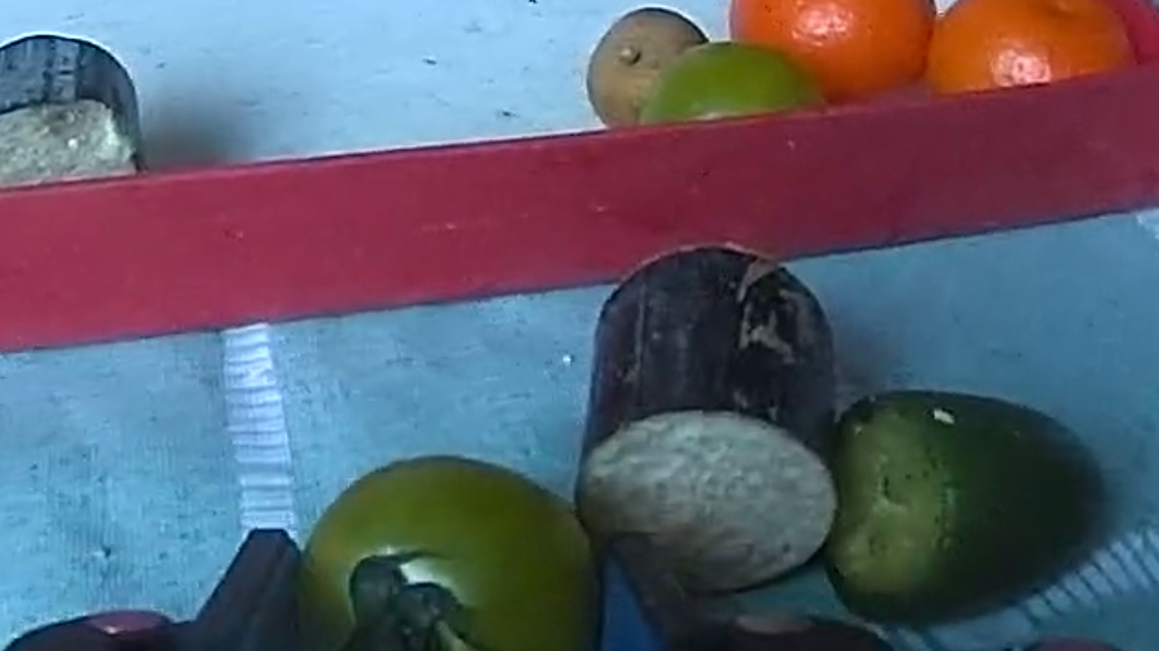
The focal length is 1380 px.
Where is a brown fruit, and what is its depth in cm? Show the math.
Pixel: (631, 56)
Opposite edges: (594, 109), (675, 13)
Size in pixels = √((675 - 594)² + (109 - 13)²) = 126 px
True size ≈ 2.5 cm
Distance = focal length × true size / size in pixels = 1380 × 2.5 / 126 = 27.4 cm
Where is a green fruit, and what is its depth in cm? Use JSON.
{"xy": [447, 578], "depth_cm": 13.2}
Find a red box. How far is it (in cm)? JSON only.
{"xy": [355, 6], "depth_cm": 32.3}
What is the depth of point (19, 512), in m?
0.188
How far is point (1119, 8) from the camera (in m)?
0.267
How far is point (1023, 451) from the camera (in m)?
0.162
